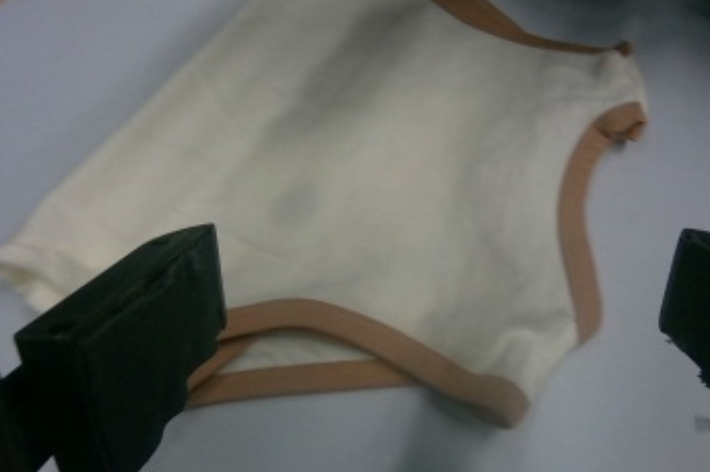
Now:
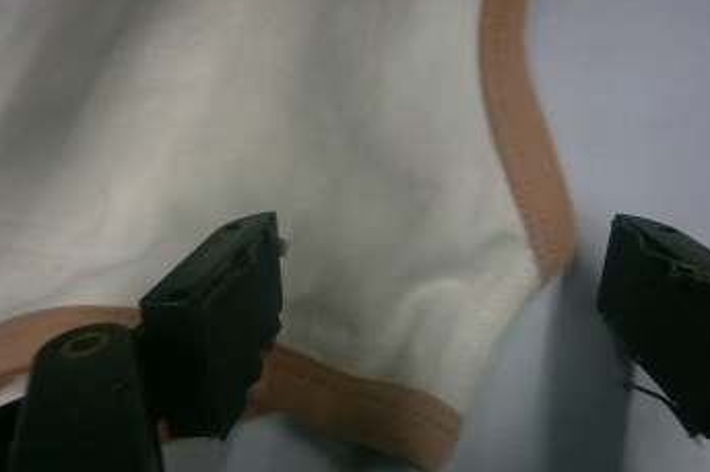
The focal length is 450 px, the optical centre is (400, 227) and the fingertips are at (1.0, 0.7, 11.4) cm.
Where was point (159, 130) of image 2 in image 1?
[366, 211]
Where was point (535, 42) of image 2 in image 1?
[590, 208]
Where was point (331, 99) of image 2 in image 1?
[472, 216]
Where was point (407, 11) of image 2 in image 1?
[522, 177]
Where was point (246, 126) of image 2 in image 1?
[418, 220]
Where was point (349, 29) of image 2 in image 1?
[487, 180]
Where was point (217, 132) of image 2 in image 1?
[401, 220]
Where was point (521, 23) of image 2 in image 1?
[584, 196]
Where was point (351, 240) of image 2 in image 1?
[476, 295]
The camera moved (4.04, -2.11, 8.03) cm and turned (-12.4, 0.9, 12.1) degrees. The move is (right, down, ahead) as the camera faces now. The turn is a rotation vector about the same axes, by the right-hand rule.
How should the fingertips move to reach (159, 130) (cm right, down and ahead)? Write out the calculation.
Match in image 1: (366, 211)
Lens distortion: small
With the camera's turn undone = (366, 211) rotated by (12.4, -0.9, -12.1) degrees = (345, 120)
Shift in x = 345 - 159 = 186 px
Pixels from centre = 345 - 400 = -55 px
Depth = (focal length * move right - pixels from centre * move ahead) / shift = (450 * 4.04 - (-55) * 8.03) / 186 = (1818 - (-441.65)) / 186 = 2259.65 / 186 = 12.1 cm
Right of the camera = (x - centre x) * depth / focal length = (159 - 400) * 12.1 / 450 = -6.5 cm
Down from the camera = (y - centre y) * depth / focal length = (130 - 227) * 12.1 / 450 = -2.6 cm
From the fingertips = (right, down, depth) - fingertips = (-6.5, -2.6, 12.1) - (1.0, 0.7, 11.4) = (-7.5, -3.3, 0.7) cm
If I closed now, would that point be between the fingertips? no
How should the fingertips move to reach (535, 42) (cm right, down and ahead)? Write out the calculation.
Match in image 1: (590, 208)
Lens distortion: small
With the camera's turn undone = (590, 208) rotated by (12.4, -0.9, -12.1) degrees = (571, 68)
Shift in x = 571 - 535 = 36 px
Pixels from centre = 571 - 400 = 171 px
Depth = (focal length * move right - pixels from centre * move ahead) / shift = (450 * 4.04 - 171 * 8.03) / 36 = (1818 - 1373.13) / 36 = 444.87 / 36 = 12.4 cm
Right of the camera = (x - centre x) * depth / focal length = (535 - 400) * 12.4 / 450 = 3.7 cm
Down from the camera = (y - centre y) * depth / focal length = (42 - 227) * 12.4 / 450 = -5.1 cm
From the fingertips = (right, down, depth) - fingertips = (3.7, -5.1, 12.4) - (1.0, 0.7, 11.4) = (2.7, -5.8, 1.0) cm
If I closed now, would that point be between the fingertips? no
